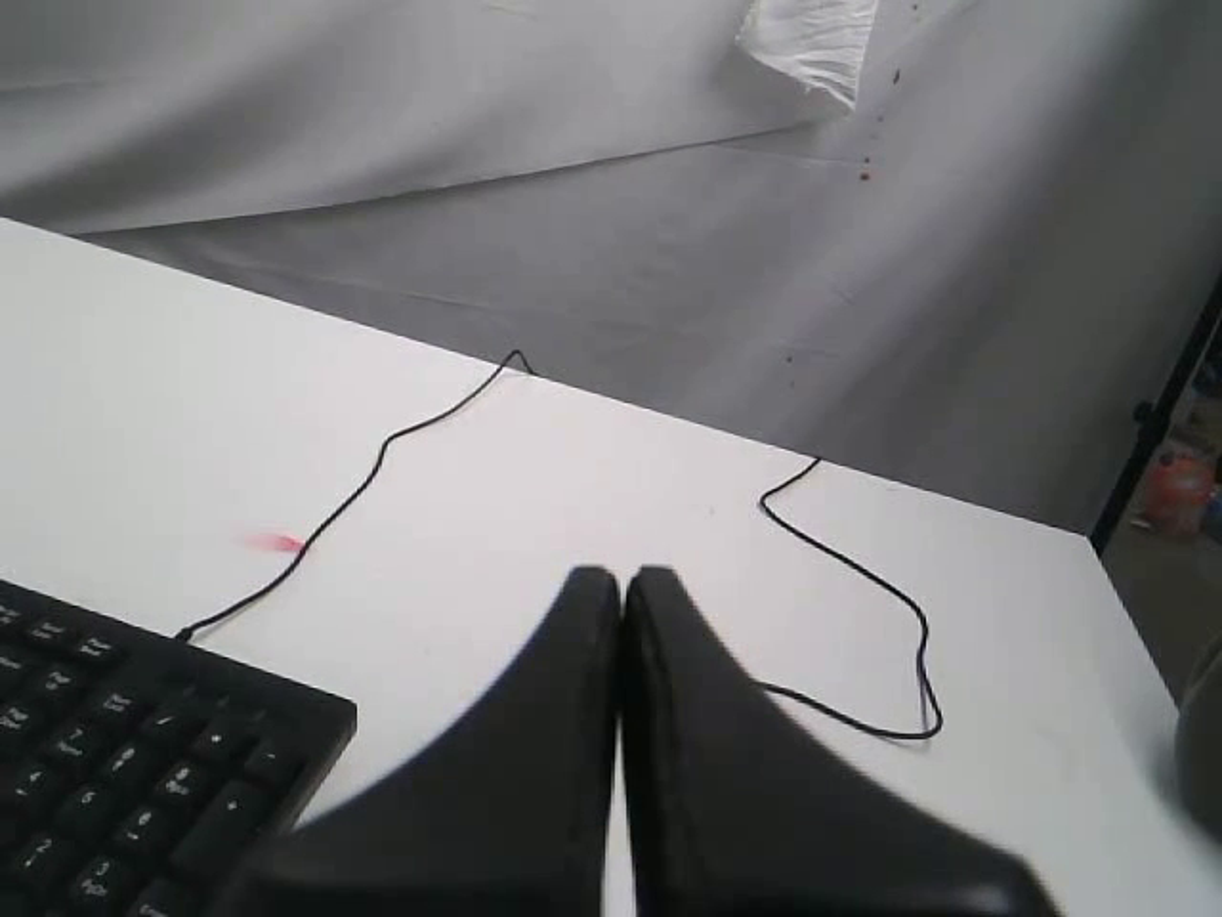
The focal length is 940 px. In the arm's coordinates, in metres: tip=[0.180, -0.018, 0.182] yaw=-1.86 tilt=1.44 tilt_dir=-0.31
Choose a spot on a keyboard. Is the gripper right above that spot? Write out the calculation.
Keyboard: pixel (136, 767)
Where the gripper would land: below the picture
Offset right in the picture ≈ -0.114 m
Offset up in the picture ≈ 0.127 m
Picture right, in the arm's axes = (cos(yaw), sin(yaw)) = (cos(-1.86), sin(-1.86)) = (-0.285, -0.958)
Picture up, in the arm's axes = (-sin(yaw), cos(yaw)) = (0.958, -0.285)
Move = offset right × picture right + offset up × picture up = -0.114 × (-0.285, -0.958) + 0.127 × (0.958, -0.285) = (0.154, 0.073) m
New position = tip + move = (0.180, -0.018) + (0.154, 0.073) = (0.334, 0.055) m
Length of the move = √(0.154² + 0.073²) = 0.170 m
Lined up (within 0.02 m)? 0.170 ≥ 0.02, so no
